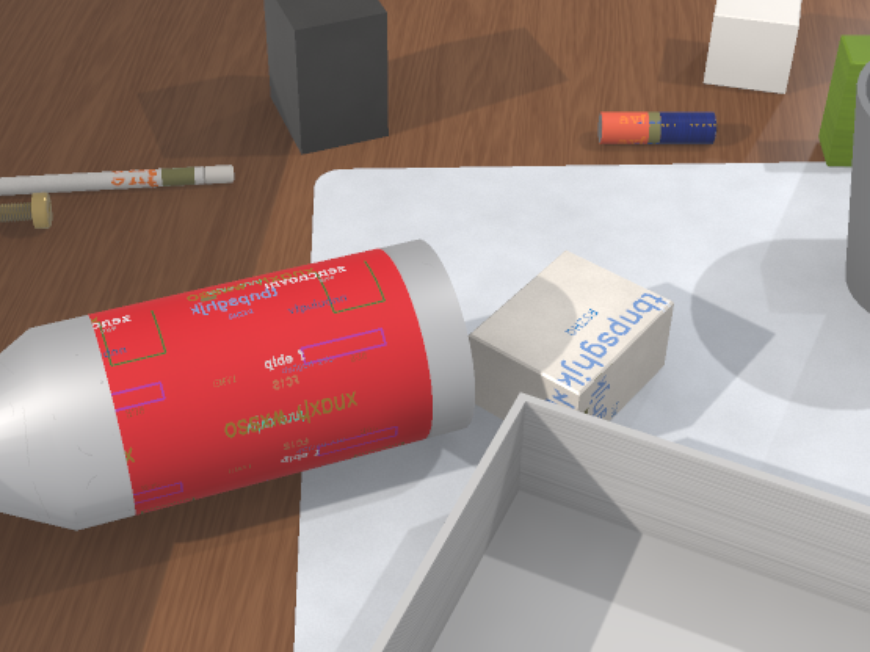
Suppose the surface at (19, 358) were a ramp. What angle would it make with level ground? 30 degrees
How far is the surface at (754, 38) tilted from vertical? 0 degrees
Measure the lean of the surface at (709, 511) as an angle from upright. 0 degrees
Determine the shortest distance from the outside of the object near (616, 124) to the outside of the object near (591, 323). 0.11 m
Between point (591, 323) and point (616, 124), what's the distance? 0.16 m
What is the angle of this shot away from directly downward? 47 degrees
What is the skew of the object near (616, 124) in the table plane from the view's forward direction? 89 degrees
